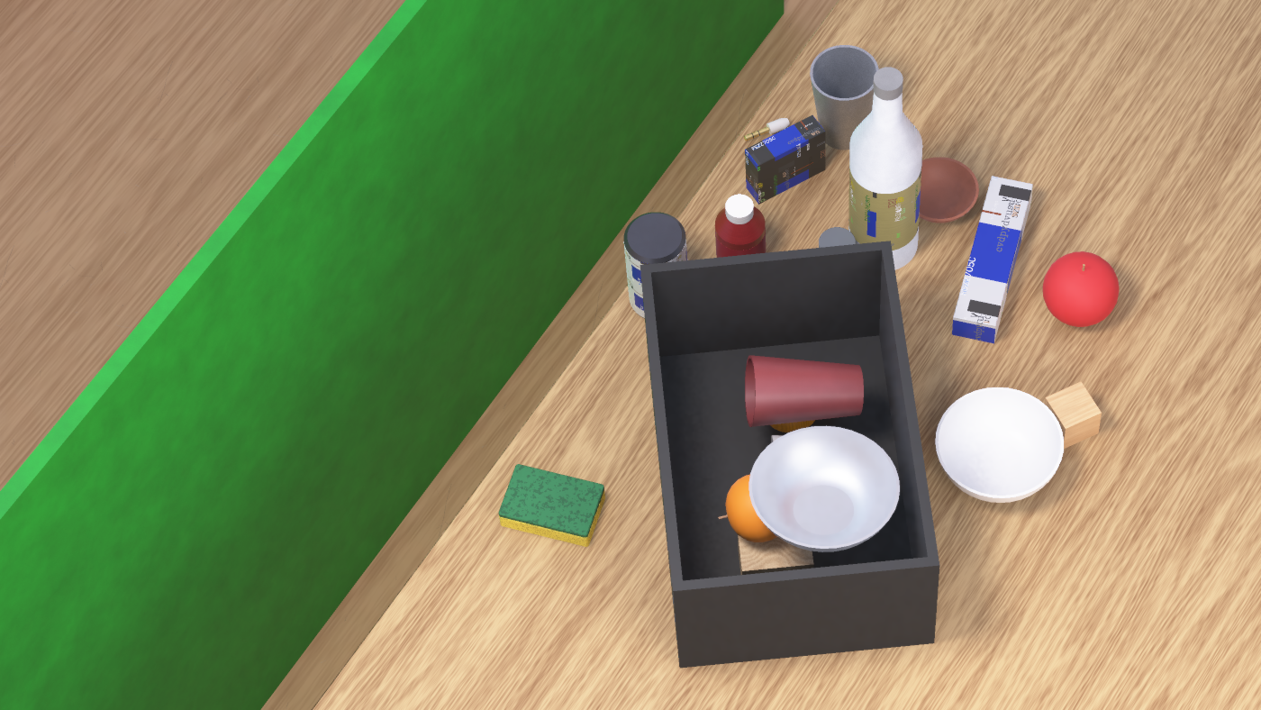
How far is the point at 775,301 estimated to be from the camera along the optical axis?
10.953ft

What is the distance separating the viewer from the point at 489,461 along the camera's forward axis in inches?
161.23

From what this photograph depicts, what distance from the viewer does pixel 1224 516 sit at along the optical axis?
10.766ft

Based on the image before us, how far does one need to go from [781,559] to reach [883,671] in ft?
0.50

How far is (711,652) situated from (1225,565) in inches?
21.17

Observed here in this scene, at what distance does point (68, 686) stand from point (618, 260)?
1.12m

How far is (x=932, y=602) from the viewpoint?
314.4 centimetres

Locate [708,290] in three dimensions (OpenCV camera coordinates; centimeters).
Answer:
(8.1, -6.7, 331.0)

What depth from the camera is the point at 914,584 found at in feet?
10.20

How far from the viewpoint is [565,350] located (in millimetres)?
4178

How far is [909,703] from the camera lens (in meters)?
3.19

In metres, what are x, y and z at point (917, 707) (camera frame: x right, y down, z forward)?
(0.288, 0.354, 3.186)

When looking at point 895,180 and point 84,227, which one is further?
point 84,227

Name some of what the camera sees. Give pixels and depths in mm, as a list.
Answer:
- bowl [946,189]: 3507 mm
- block [1075,414]: 3305 mm

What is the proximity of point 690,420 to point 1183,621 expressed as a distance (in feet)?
1.83

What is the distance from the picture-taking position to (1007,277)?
340.4 centimetres

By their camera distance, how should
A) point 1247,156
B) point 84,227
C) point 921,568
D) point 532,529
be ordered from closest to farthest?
point 921,568
point 532,529
point 1247,156
point 84,227

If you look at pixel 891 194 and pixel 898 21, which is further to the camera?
pixel 898 21
